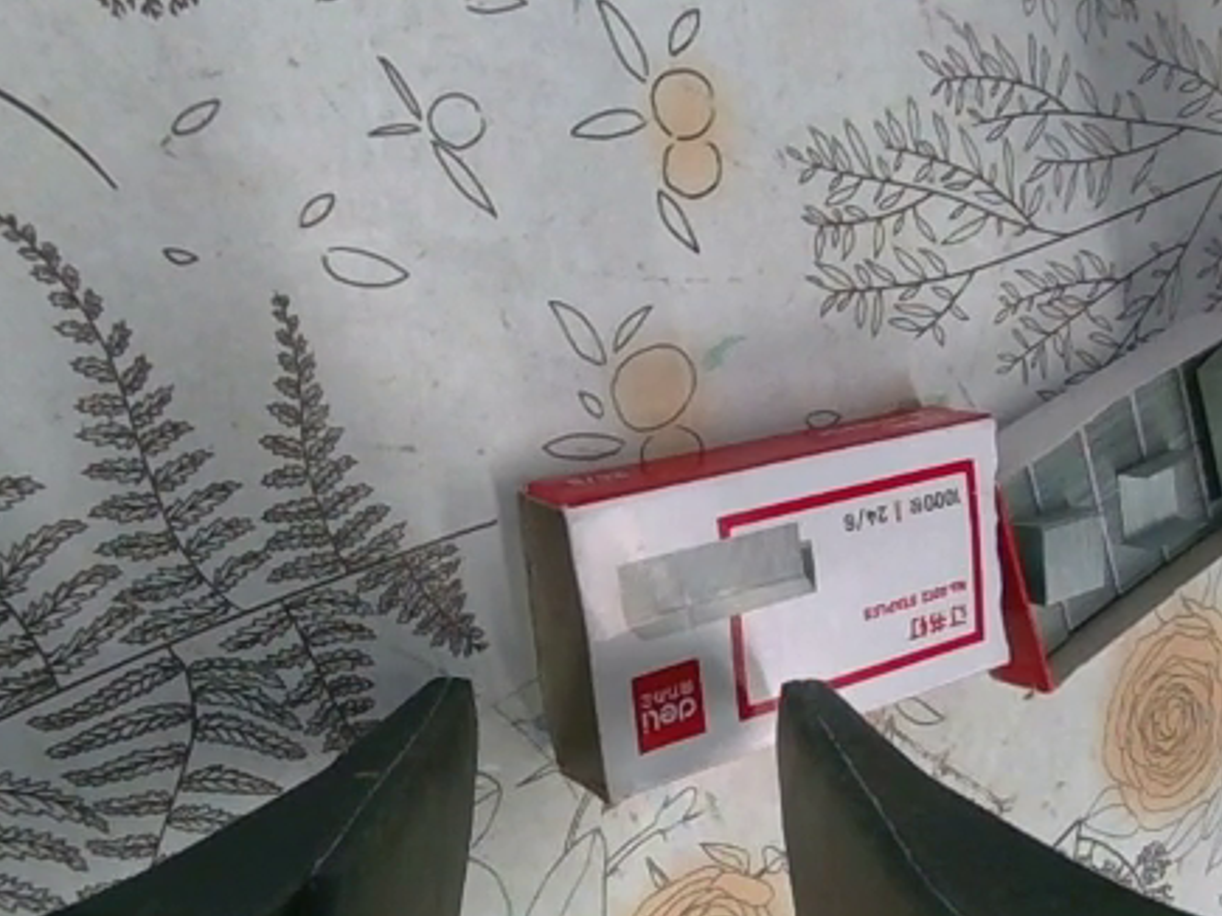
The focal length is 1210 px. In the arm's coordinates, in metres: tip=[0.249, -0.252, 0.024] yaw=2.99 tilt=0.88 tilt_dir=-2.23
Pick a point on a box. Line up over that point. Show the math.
Box: at (754, 566)
Spot straight below the gripper: (631, 690)
Error right in the picture ≈ 0.017 m
Error up in the picture ≈ 0.014 m
Picture right, in the arm's axes = (cos(yaw), sin(yaw)) = (cos(2.99), sin(2.99)) = (-0.989, 0.151)
Picture up, in the arm's axes = (-sin(yaw), cos(yaw)) = (-0.151, -0.989)
Move = error right × picture right + error up × picture up = 0.017 × (-0.989, 0.151) + 0.014 × (-0.151, -0.989) = (-0.019, -0.011) m
New position = tip + move = (0.249, -0.252) + (-0.019, -0.011) = (0.230, -0.263) m
Length of the move = √((-0.019)² + (-0.011)²) = 0.022 m
Lined up before the move (within 0.02 m)? 0.022 ≥ 0.02, so no
